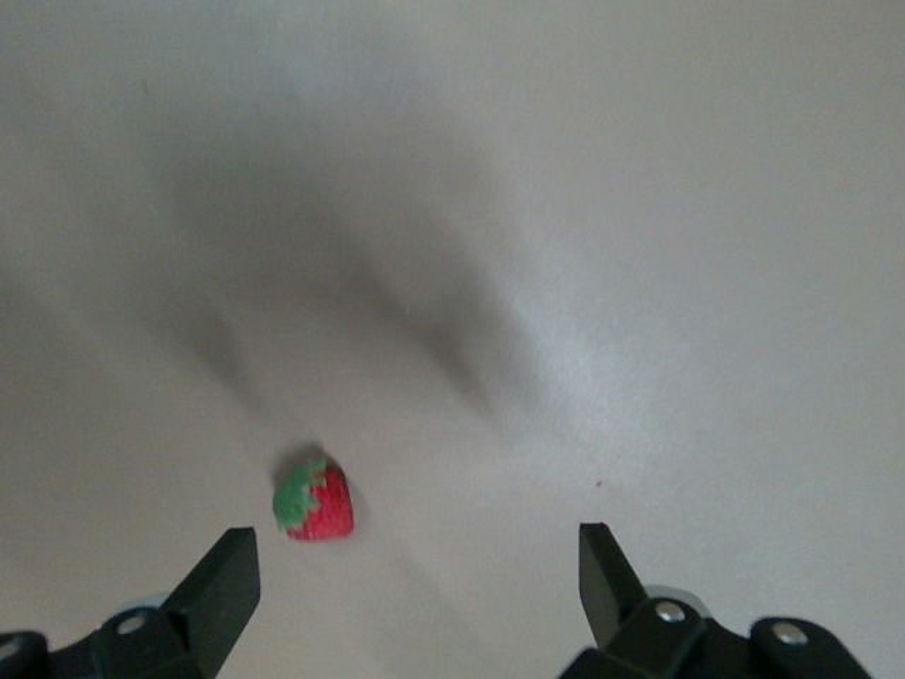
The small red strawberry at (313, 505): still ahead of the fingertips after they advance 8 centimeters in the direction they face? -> no
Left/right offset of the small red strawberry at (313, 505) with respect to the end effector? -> I'd say 45 millimeters to the left.
